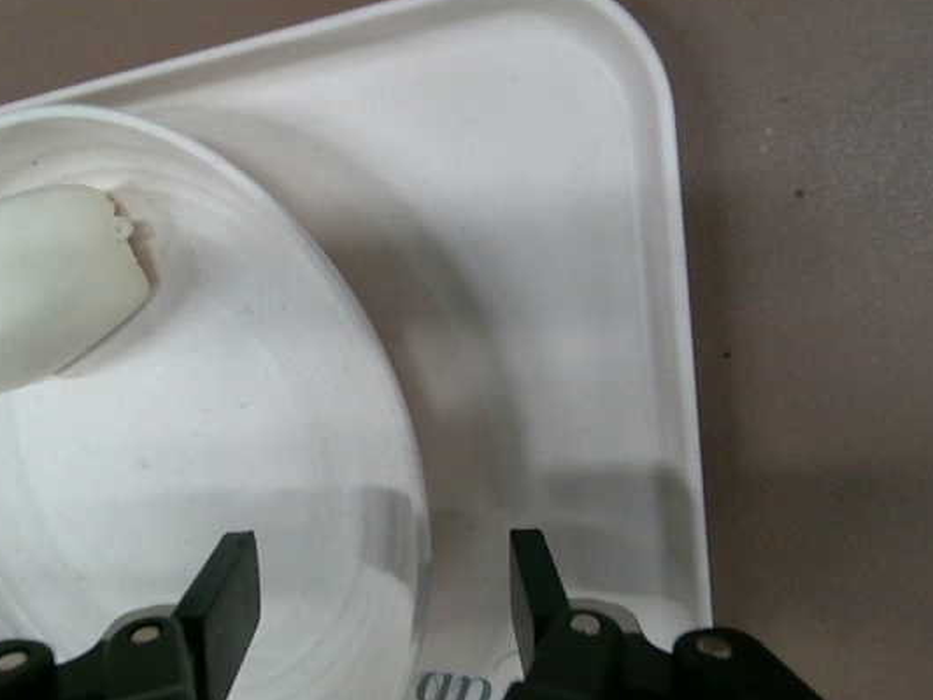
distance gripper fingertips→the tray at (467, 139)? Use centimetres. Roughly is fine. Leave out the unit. 10
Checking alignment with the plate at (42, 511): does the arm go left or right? left
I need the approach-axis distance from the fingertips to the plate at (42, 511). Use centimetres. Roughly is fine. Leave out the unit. 6
